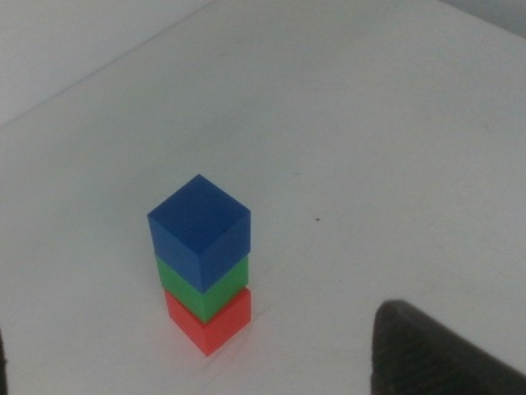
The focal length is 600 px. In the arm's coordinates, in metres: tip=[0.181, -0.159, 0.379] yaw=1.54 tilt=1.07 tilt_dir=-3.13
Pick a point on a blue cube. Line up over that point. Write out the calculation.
Blue cube: pixel (199, 223)
Going straight down, the gripper lands: below the image
Error right in the image ~ -0.005 m
Error up in the image ~ 0.196 m
Image right, in the arm's axes = (cos(yaw), sin(yaw)) = (cos(1.54), sin(1.54)) = (0.031, 1.000)
Image up, in the arm's axes = (-sin(yaw), cos(yaw)) = (-1.000, 0.031)
Move = error right * image right + error up * image up = -0.005 * (0.031, 1.000) + 0.196 * (-1.000, 0.031) = (-0.196, 0.001) m
New position = tip + move = (0.181, -0.159) + (-0.196, 0.001) = (-0.015, -0.158) m
Distance to move = sqrt((-0.196)**2 + 0.001**2) = 0.196 m
Lined up already (within 0.02 m)? 0.196 >= 0.02, so no
